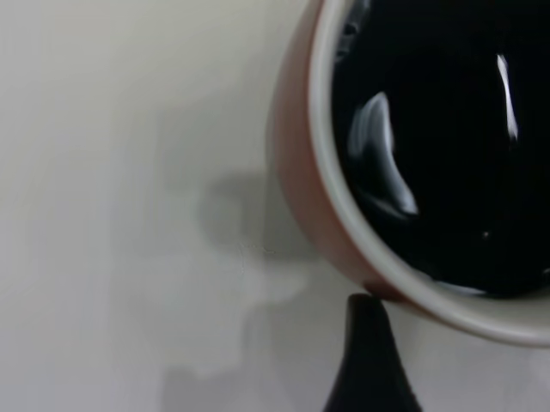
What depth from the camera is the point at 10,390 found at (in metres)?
0.181

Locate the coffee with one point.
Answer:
(438, 138)

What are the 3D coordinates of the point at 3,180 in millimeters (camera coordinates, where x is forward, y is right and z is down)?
(179, -93, -11)

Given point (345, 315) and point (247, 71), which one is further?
point (247, 71)

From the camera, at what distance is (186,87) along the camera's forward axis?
0.584 feet

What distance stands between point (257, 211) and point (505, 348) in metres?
0.095

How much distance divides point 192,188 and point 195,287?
34 millimetres

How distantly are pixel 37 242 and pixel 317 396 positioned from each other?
0.430ft

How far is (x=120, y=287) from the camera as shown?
0.597 feet

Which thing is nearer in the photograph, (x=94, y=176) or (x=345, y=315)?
(x=345, y=315)

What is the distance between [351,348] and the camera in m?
0.101

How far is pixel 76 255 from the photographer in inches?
7.16

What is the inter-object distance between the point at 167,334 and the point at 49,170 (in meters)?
0.069

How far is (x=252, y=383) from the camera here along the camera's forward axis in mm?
182

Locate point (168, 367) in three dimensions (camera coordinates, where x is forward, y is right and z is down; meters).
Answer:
(0.182, -0.039, 0.054)

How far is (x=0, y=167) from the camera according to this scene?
17.9 centimetres

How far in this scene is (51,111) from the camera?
180mm
